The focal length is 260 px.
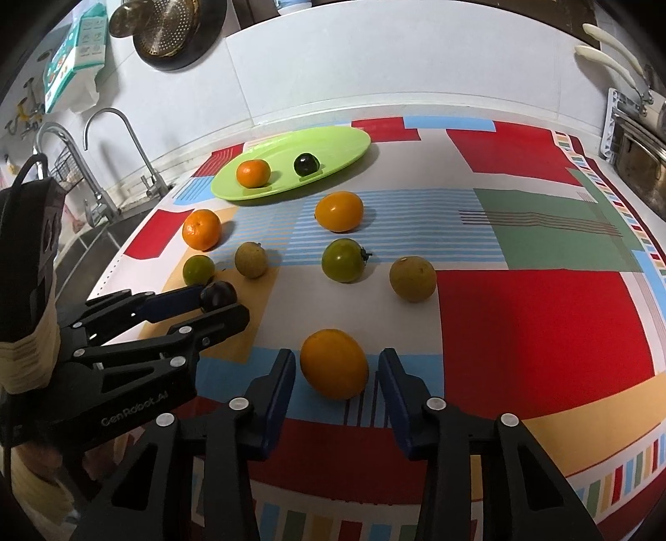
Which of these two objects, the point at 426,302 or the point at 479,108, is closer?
the point at 426,302

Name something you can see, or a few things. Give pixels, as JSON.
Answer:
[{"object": "tap", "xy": [131, 130]}]

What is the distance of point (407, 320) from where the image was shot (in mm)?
142

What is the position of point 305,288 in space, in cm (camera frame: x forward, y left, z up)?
(17.2, 2.1, -0.2)

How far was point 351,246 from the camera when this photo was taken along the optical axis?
0.509 feet

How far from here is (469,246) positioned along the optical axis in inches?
6.65

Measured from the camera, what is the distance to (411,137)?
0.321 metres

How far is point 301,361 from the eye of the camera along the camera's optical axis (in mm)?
114

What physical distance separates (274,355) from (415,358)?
8.0 centimetres

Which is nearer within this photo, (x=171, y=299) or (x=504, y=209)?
(x=171, y=299)

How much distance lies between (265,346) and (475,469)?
0.135 meters

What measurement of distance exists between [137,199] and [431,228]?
690 millimetres

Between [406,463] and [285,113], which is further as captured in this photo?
[285,113]

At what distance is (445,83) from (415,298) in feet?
1.288

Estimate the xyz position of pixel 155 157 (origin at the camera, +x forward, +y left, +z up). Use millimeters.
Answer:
(457, 452, 321)

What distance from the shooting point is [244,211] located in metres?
0.261

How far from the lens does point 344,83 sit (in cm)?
32.5

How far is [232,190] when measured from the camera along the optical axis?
0.904ft
